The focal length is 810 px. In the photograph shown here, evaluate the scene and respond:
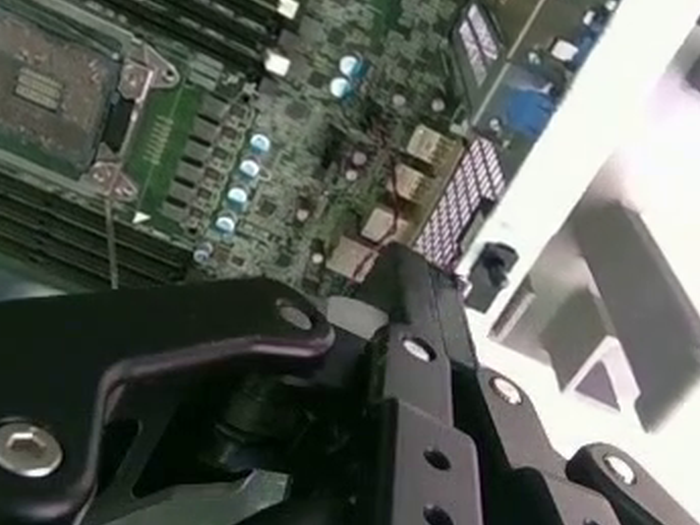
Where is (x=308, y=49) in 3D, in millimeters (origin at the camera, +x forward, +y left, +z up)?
(330, 17, 84)

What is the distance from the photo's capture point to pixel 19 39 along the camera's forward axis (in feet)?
1.09

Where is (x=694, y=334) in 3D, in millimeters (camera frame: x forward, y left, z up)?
(268, -116, -24)

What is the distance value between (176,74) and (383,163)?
0.09 m

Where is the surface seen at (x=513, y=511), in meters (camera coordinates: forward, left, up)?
(0.099, -0.021, -0.031)

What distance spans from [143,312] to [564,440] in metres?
0.38

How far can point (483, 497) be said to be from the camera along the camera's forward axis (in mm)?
106

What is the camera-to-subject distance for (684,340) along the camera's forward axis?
265 mm

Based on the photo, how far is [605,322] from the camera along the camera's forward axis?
365 mm

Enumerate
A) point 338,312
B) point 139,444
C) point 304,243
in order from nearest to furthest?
point 139,444
point 338,312
point 304,243

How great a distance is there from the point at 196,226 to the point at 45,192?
0.222 ft

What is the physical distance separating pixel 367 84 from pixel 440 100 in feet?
0.10

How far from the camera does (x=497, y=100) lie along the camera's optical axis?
0.739 ft

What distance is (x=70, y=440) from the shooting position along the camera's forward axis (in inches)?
2.87

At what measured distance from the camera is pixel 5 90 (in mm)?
341

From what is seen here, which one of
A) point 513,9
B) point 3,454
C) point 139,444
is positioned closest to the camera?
point 3,454

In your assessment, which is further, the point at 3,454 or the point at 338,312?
the point at 338,312

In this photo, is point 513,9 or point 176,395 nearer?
point 176,395

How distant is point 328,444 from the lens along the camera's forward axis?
0.358ft

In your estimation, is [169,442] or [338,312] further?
[338,312]

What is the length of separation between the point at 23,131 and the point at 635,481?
1.015 feet

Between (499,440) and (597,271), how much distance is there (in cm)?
26.9

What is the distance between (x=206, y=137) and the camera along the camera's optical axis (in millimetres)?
343
